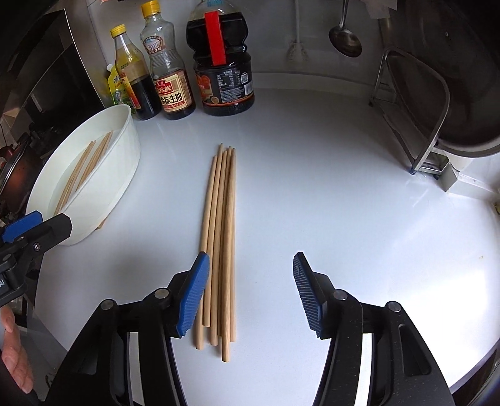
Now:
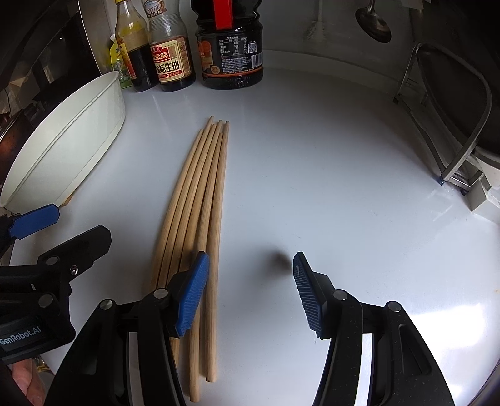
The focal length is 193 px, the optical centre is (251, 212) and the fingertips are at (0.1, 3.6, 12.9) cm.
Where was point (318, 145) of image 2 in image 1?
[308, 157]
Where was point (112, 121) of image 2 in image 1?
[133, 152]
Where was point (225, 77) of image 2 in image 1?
[224, 106]
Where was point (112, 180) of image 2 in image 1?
[142, 204]
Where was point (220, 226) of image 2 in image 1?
[233, 234]
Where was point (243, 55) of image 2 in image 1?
[237, 85]
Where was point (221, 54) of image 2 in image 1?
[219, 87]
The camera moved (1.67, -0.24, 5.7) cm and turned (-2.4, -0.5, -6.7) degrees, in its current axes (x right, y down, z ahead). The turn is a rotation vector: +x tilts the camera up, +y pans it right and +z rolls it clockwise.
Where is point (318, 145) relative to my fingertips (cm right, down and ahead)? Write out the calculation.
Same point in image 1: (308, 157)
Lens distortion: too large to triangulate
Estimated depth ≈ 18.3 cm
Right of the camera ≈ 7.1 cm
Down from the camera ≈ -7.0 cm
From the fingertips = (right, down, depth) − fingertips = (7.1, -7.0, 18.3) − (0.1, 3.6, 12.9) = (7.0, -10.6, 5.4) cm
Between the fingers? no
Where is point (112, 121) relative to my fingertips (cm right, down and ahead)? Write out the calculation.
Same point in image 1: (133, 152)
Lens distortion: too large to triangulate
Estimated depth ≈ 18.0 cm
Right of the camera ≈ -18.0 cm
Down from the camera ≈ -11.9 cm
From the fingertips = (right, down, depth) − fingertips = (-18.0, -11.9, 18.0) − (0.1, 3.6, 12.9) = (-18.1, -15.5, 5.1) cm
Between the fingers? no
